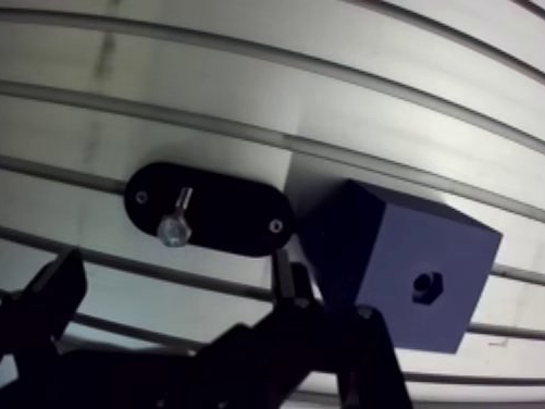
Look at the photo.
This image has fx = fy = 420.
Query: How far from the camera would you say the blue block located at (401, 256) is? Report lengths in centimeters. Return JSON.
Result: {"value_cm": 19.7}
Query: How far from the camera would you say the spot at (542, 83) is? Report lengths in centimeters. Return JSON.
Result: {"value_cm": 26.1}
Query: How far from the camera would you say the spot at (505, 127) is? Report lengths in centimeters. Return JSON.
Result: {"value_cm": 26.6}
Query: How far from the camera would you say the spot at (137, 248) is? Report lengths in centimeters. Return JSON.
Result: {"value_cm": 25.7}
